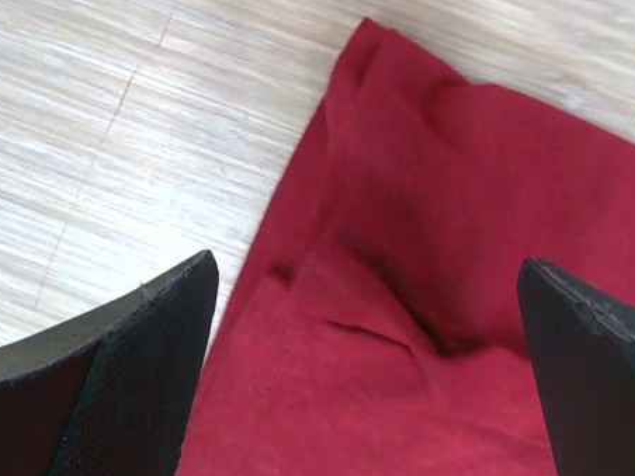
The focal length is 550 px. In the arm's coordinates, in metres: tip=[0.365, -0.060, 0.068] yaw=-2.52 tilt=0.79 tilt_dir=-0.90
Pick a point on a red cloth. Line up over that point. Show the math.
Red cloth: at (365, 402)
Where the gripper would land: (381, 238)
Gap right in the image ≈ -0.006 m
Gap up in the image ≈ -0.063 m
Image right, in the arm's axes = (cos(yaw), sin(yaw)) = (cos(-2.52), sin(-2.52)) = (-0.813, -0.582)
Image up, in the arm's axes = (-sin(yaw), cos(yaw)) = (0.582, -0.813)
Move = gap right × image right + gap up × image up = -0.006 × (-0.813, -0.582) + (-0.063) × (0.582, -0.813) = (-0.032, 0.055) m
Goal = tip + move = (0.365, -0.060) + (-0.032, 0.055) = (0.333, -0.005) m
Distance to move = √((-0.032)² + 0.055²) = 0.064 m
Lined up before the move (within 0.02 m)? 0.064 ≥ 0.02, so no
